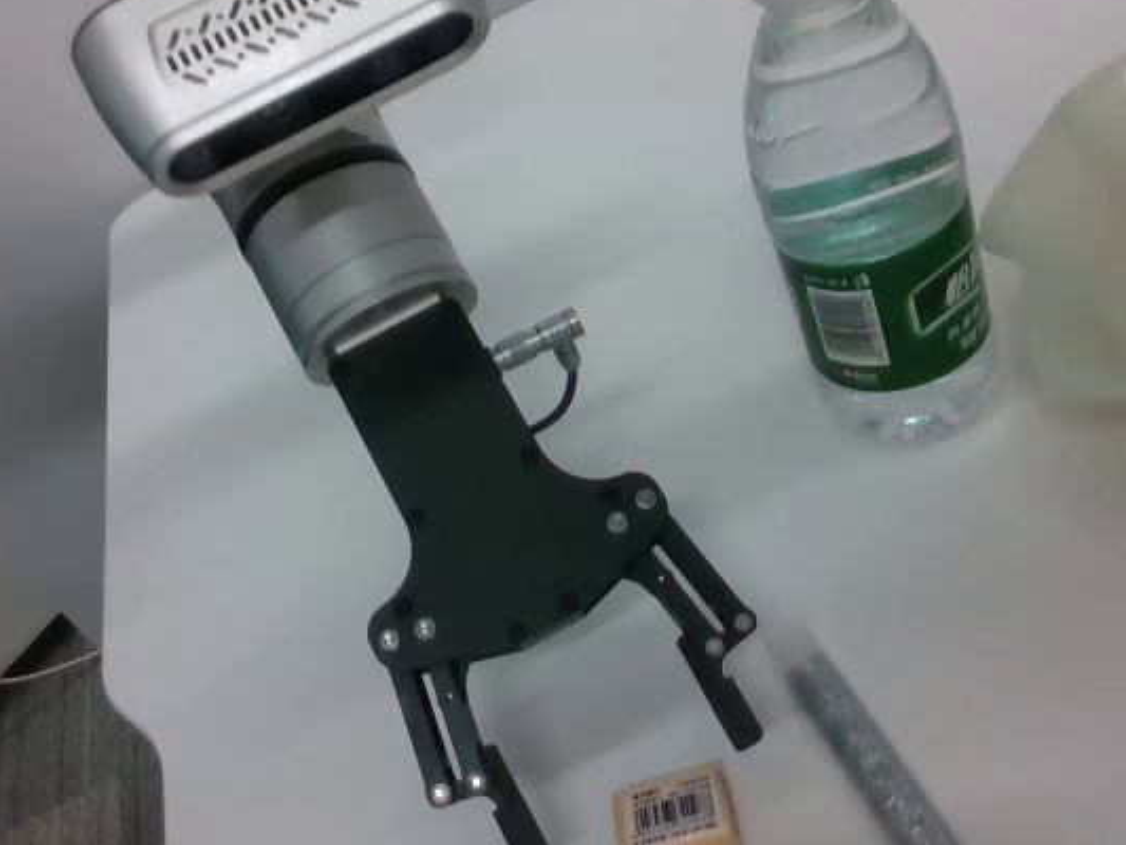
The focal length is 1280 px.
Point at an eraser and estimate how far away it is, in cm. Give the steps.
Position in the image: (687, 827)
Opposite edges: (616, 837), (734, 805)
Span in pixels = sqrt((734 - 616)^2 + (837 - 805)^2) = 122 px
True span ≈ 3.3 cm
Distance from the camera = focal length * true span / span in pixels = 1280 * 3.3 / 122 = 34.6 cm
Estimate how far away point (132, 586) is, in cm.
52.5
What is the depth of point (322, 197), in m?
0.340
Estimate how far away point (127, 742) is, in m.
1.505
